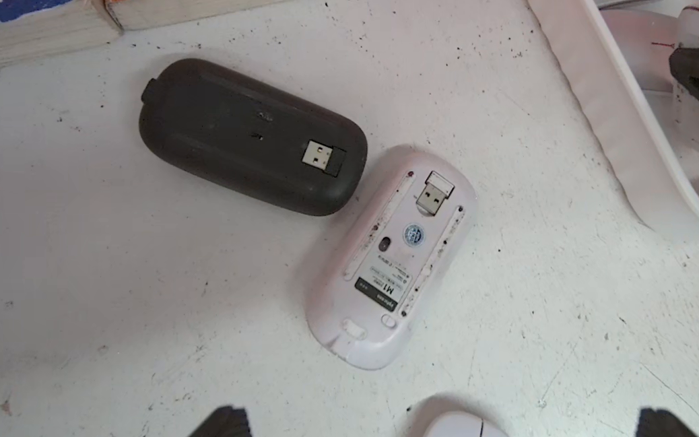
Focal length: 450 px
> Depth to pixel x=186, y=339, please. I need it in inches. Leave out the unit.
10.0
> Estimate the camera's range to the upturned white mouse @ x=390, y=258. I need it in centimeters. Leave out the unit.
23.7
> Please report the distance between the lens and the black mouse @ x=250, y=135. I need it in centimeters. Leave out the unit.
24.8
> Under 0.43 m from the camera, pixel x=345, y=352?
yes
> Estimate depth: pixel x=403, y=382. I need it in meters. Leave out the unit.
0.249
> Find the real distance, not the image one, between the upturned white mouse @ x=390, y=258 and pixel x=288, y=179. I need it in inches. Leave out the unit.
2.6
